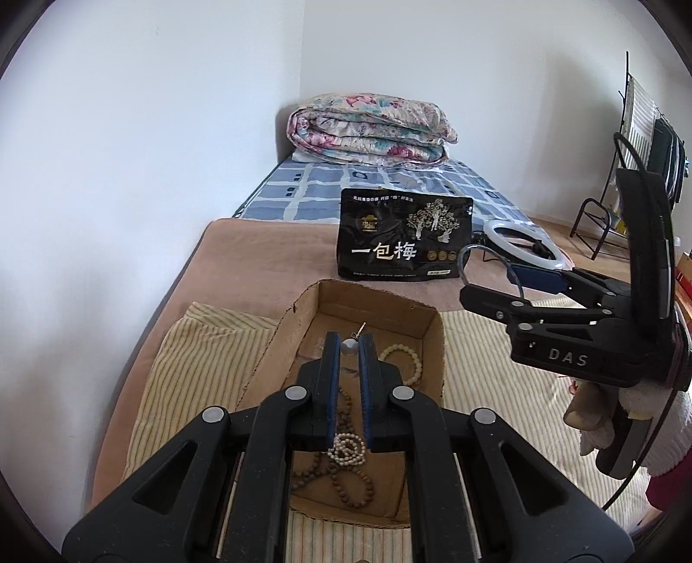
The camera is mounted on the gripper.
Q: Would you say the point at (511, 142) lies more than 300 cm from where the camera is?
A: Nope
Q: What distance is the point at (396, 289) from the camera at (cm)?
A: It's roughly 44.4 cm from the lens.
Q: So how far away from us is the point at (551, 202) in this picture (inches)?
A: About 65.1 in from the camera.
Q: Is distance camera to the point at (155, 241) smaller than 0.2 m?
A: Nope
